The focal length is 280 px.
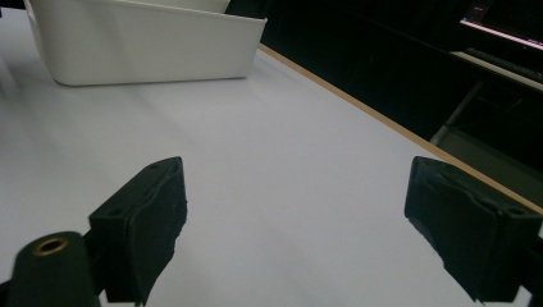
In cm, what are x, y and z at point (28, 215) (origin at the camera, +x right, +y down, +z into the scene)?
(-15.3, 3.9, 17.5)

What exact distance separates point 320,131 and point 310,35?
53.74 inches

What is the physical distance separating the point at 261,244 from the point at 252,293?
0.124 ft

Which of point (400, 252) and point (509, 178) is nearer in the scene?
point (400, 252)

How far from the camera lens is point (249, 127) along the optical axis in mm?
339

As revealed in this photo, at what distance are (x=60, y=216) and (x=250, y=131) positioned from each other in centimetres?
20.2

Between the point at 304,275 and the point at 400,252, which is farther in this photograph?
the point at 400,252

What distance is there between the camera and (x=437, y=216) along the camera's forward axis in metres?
0.082

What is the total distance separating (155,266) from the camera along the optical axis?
0.075 meters

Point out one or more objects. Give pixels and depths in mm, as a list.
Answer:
- bin [146,42]: 315 mm

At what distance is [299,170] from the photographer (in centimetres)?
29.7

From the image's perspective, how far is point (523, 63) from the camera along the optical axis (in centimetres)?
130.9

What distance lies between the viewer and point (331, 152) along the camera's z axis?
0.347 m

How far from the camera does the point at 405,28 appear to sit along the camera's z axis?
1546 mm

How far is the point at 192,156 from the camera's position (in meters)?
0.266

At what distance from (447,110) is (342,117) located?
1.401m

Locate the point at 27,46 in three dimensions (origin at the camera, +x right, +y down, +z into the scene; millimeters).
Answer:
(-299, -131, 341)

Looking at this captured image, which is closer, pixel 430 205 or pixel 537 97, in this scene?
pixel 430 205
